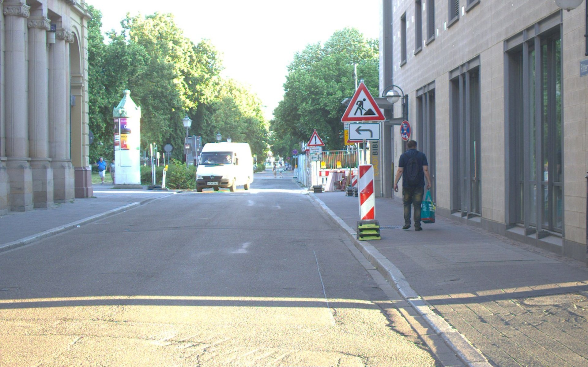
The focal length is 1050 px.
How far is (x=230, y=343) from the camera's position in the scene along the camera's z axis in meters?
8.95

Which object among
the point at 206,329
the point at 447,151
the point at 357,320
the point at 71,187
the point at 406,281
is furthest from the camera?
the point at 71,187

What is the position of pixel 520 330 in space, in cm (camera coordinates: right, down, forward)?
(207, 136, 953)

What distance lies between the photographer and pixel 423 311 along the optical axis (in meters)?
11.1

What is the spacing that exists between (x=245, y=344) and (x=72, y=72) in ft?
92.0

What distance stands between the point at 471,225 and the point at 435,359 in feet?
46.7

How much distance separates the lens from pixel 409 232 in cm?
2134

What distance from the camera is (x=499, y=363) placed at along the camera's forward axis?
802cm

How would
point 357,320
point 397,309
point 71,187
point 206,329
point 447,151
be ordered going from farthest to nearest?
point 71,187 > point 447,151 > point 397,309 > point 357,320 > point 206,329

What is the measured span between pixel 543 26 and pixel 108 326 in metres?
9.24

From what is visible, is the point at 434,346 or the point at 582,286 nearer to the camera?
the point at 434,346

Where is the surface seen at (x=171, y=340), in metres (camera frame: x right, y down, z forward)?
(-1.05, 1.39, 9.10)

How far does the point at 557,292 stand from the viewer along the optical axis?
453 inches

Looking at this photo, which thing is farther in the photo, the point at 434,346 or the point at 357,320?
the point at 357,320

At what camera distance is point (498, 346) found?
8.71 m

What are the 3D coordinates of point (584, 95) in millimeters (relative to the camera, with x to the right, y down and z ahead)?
(3909, -1124, 14010)

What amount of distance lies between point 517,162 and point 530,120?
763mm

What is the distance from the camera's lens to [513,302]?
1112cm

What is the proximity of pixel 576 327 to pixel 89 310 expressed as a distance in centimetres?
494

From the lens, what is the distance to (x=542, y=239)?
1648 cm

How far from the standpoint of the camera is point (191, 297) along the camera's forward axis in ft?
39.0

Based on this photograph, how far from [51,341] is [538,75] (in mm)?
11581

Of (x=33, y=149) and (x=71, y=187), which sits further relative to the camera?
(x=71, y=187)
